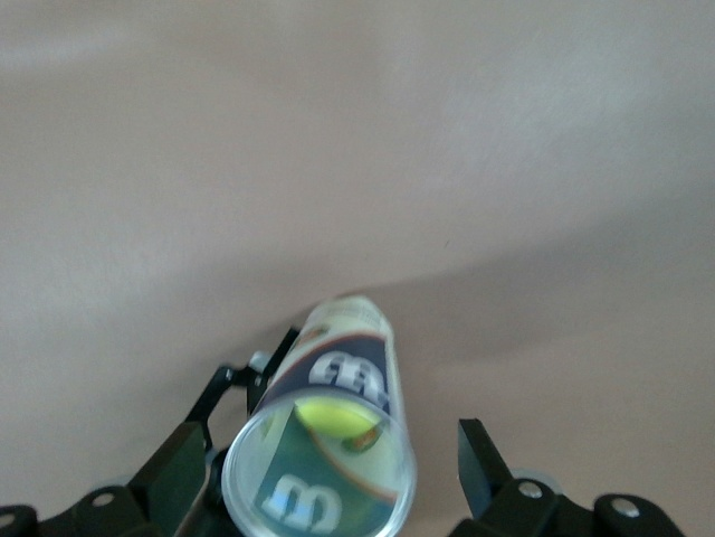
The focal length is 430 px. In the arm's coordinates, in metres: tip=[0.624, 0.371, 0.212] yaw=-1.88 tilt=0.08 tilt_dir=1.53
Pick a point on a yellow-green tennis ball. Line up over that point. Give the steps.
Yellow-green tennis ball: at (339, 418)
Where the gripper would land: (336, 410)
Gap right in the picture ≈ 0.001 m
Gap up in the picture ≈ -0.006 m
Picture right, in the arm's axes = (cos(yaw), sin(yaw)) = (cos(-1.88), sin(-1.88)) = (-0.304, -0.953)
Picture up, in the arm's axes = (-sin(yaw), cos(yaw)) = (0.953, -0.304)
Move = gap right * picture right + gap up * picture up = 0.001 * (-0.304, -0.953) + (-0.006) * (0.953, -0.304) = (-0.006, 0.001) m
New position = tip + move = (0.624, 0.371) + (-0.006, 0.001) = (0.618, 0.372) m
Distance to move = sqrt((-0.006)^2 + 0.001^2) = 0.006 m
Lined up before moving (within 0.02 m)? 0.006 < 0.02, so yes
